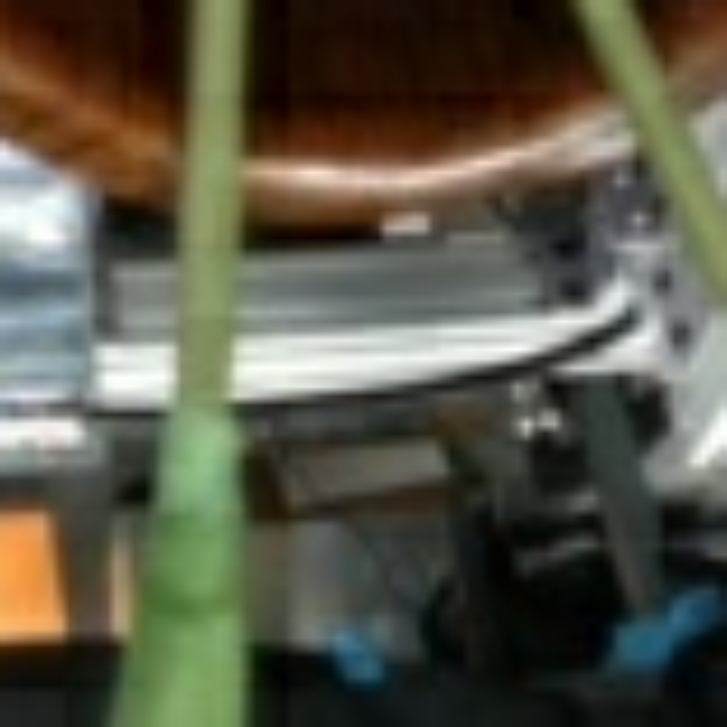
- Check whether pixel 32,619 lies at a greater depth than pixel 60,144.
= Yes.
- Please report the distance between the lens and pixel 358,349. I need it in cm. Leave out the unit.
= 66.2
- How far is pixel 69,461 from me, looking through this camera, in cm? Leave out the unit.
= 65.6
- Give me the direct distance from pixel 535,498 to pixel 582,79. I need it in cm. Leave out the unit.
= 208.4
- How far off is pixel 582,79 from whoever took this picture, in cm? Leave out the unit.
= 12.6
- what's the real distance pixel 60,144 to pixel 358,349
I need it in cm. Leave out the unit.
= 54.5
- Please tell me the depth of pixel 424,116 as seen from the camera. I need it in cm. Leave out the unit.
= 12.9
